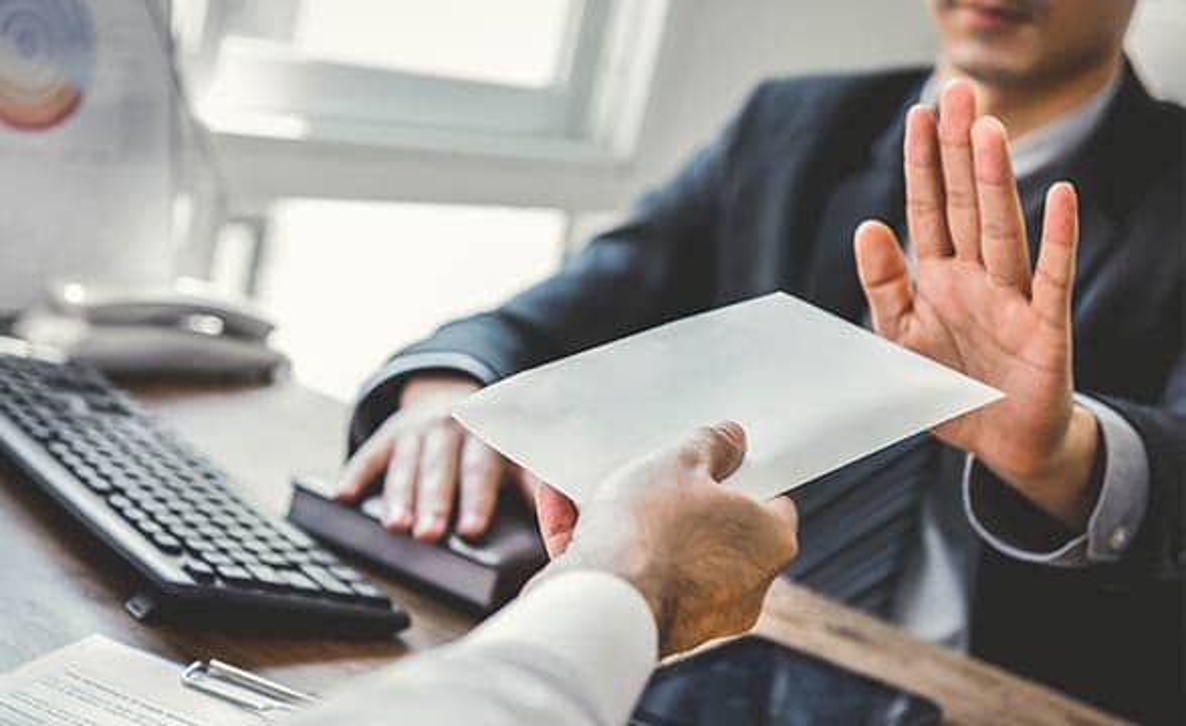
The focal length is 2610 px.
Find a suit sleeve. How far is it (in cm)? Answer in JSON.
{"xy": [581, 293], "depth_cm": 172.1}
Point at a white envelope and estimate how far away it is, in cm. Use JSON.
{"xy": [713, 382], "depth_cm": 118.4}
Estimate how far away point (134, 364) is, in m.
1.570
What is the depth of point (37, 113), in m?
1.570
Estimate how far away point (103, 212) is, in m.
1.635
